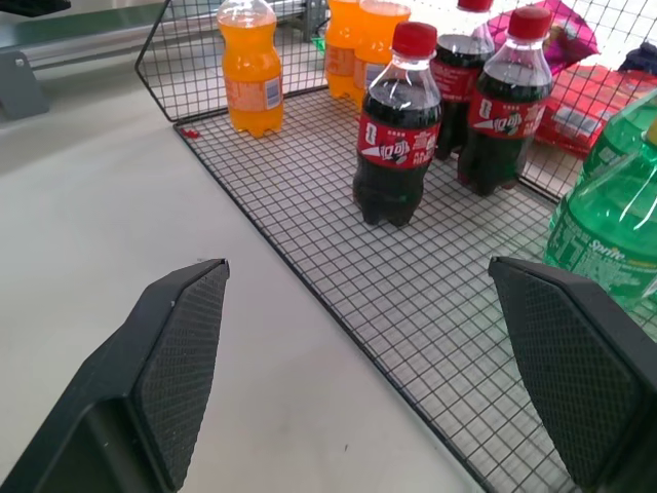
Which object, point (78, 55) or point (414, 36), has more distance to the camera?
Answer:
Point (78, 55).
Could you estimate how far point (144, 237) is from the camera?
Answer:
Around 32.9 cm.
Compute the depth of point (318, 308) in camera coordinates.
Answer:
Around 28.7 cm.
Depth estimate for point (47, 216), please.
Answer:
Around 34.2 cm.
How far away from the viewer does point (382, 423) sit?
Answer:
Around 23.0 cm.
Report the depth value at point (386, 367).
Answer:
Around 25.5 cm.
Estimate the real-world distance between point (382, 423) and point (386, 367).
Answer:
Around 3.6 cm.
